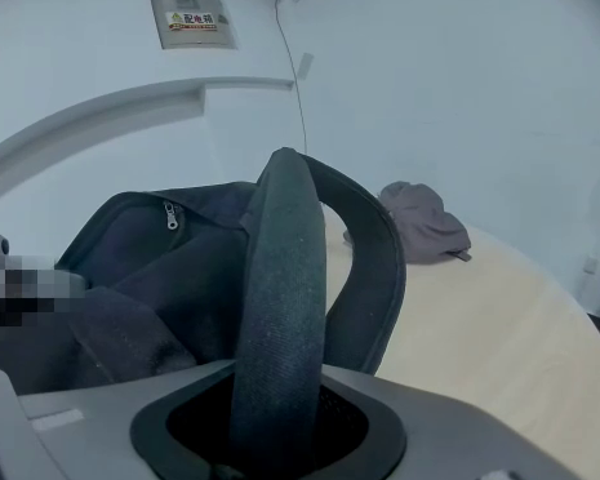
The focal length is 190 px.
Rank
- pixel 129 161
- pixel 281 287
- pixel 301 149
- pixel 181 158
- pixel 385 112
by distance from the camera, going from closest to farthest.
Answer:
pixel 281 287
pixel 129 161
pixel 181 158
pixel 385 112
pixel 301 149

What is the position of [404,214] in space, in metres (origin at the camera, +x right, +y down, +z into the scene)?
(0.152, -0.039, 0.273)

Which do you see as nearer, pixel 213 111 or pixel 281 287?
pixel 281 287

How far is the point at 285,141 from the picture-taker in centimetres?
129.5

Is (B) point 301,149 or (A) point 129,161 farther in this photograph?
(B) point 301,149

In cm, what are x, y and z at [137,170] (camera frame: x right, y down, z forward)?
(-79.5, -37.7, 76.8)

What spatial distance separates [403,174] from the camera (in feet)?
3.835

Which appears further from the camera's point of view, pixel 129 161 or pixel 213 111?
pixel 213 111

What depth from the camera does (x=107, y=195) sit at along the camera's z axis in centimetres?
67.3

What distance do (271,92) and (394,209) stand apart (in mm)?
1334

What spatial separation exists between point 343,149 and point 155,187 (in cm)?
120.8

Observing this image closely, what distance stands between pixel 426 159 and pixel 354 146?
46.8 centimetres

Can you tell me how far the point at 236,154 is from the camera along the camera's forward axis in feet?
3.554

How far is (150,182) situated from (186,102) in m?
0.507

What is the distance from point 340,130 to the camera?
1287 millimetres

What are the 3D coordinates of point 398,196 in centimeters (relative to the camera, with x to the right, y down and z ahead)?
(15.6, -7.1, 30.1)

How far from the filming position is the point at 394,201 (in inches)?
12.04

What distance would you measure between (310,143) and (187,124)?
879 millimetres

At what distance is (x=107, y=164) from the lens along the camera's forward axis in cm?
65.5

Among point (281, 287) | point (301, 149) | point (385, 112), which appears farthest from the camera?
point (301, 149)

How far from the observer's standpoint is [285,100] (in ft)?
4.128

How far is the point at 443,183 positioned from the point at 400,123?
425 millimetres

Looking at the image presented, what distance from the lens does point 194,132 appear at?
0.952 metres
